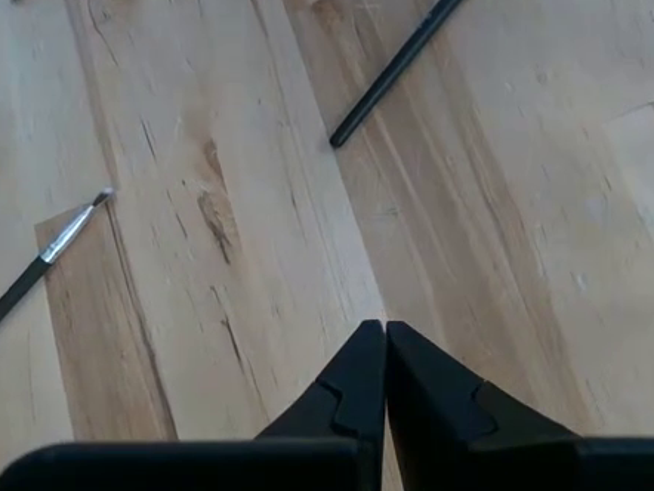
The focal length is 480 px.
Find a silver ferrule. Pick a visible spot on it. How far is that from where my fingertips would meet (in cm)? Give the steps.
Where the fingertips would meet: pixel (390, 339), depth ≈ 10.9 cm
Silver ferrule: pixel (51, 253), depth ≈ 19.6 cm
Forward = object depth − fingertip depth = 19.6 − 10.9 = 8.7 cm
Right of the fingertips ≈ -13.1 cm
Down from the fingertips ≈ -2.0 cm
Total distance = √(forward² + right² + down²) = √(8.7² + (-13.1)² + (-2.0)²) = 15.9 cm
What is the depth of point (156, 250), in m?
0.188
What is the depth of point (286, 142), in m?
0.182
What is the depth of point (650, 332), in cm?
14.7
